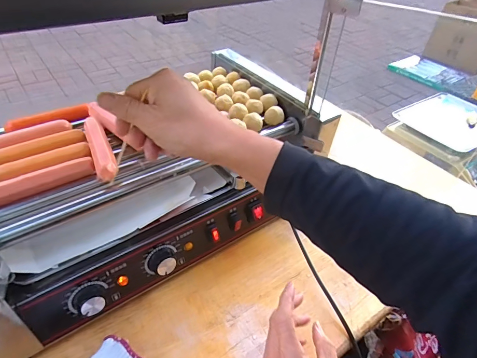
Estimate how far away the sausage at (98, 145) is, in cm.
45.0
